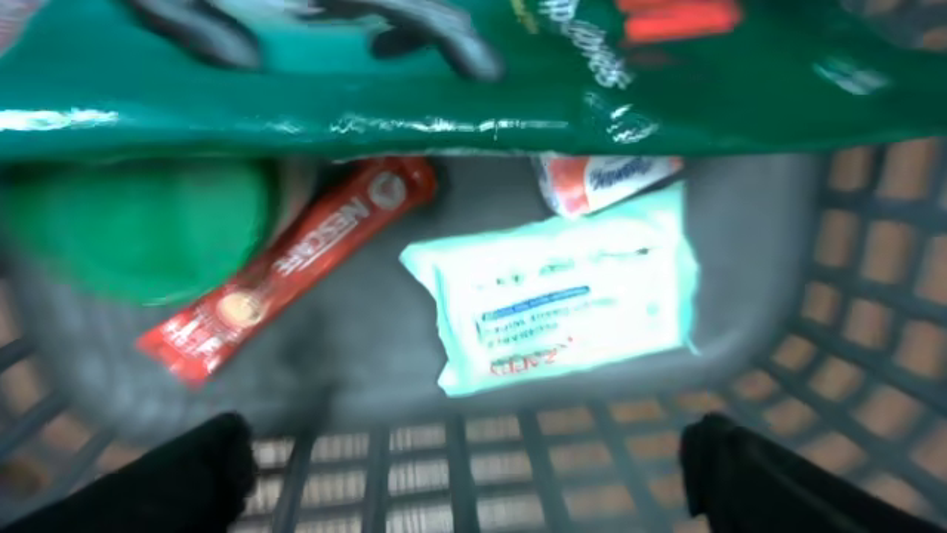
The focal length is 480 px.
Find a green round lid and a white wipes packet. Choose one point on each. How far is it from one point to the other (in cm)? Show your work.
Green round lid: at (141, 222), depth ~ 12.4 cm
White wipes packet: at (570, 302), depth ~ 20.6 cm
Offset across the image ~ 13.1 cm
Depth offset = 20.6 - 12.4 = 8.2 cm
Straight-line distance = sqrt(offset across the image**2 + depth offset**2) = sqrt(13.1**2 + 8.2**2) = 15.5 cm
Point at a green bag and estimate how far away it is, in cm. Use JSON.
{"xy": [443, 74], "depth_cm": 10.5}
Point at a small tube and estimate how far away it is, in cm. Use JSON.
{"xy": [601, 176], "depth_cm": 19.3}
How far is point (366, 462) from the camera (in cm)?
21.5
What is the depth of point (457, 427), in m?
0.230
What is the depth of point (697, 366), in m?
0.246
